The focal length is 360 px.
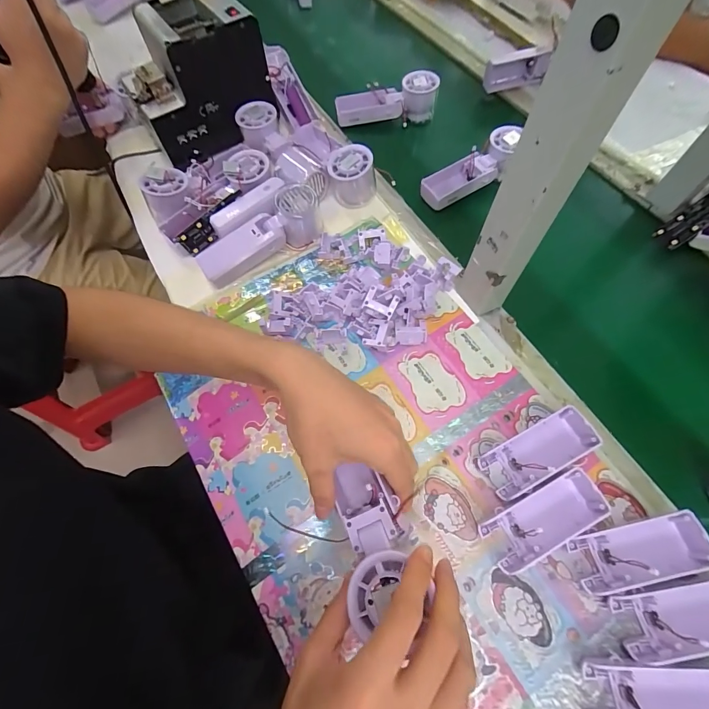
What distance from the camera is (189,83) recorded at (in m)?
0.480

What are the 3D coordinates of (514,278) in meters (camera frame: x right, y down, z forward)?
(0.164, -0.078, 0.376)

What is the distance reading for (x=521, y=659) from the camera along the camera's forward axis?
0.288 meters

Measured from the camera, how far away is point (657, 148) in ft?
1.849

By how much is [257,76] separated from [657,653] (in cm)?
77.5

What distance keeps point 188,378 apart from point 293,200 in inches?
9.80

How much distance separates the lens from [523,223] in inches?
12.05

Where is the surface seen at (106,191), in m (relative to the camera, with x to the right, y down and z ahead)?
(-0.553, -0.362, 0.802)

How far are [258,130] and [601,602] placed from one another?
26.27 inches

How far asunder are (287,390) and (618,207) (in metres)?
0.586

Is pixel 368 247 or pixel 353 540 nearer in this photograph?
pixel 353 540

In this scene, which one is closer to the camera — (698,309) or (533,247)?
(533,247)

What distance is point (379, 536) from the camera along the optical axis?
0.263 m

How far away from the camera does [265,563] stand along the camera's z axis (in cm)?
32.6

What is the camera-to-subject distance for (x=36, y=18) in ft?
1.379

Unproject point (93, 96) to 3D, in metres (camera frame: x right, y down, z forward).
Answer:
(-0.407, -0.401, 0.562)

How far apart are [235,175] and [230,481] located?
14.66 inches

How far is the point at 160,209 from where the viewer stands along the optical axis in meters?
0.472

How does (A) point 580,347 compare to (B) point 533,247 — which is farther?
(A) point 580,347

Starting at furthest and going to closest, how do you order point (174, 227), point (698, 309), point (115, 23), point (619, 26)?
point (115, 23) → point (698, 309) → point (174, 227) → point (619, 26)

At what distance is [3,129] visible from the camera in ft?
1.559

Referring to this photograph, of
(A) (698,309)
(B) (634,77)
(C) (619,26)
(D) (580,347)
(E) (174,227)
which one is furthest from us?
(D) (580,347)

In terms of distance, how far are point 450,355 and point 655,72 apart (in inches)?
25.03
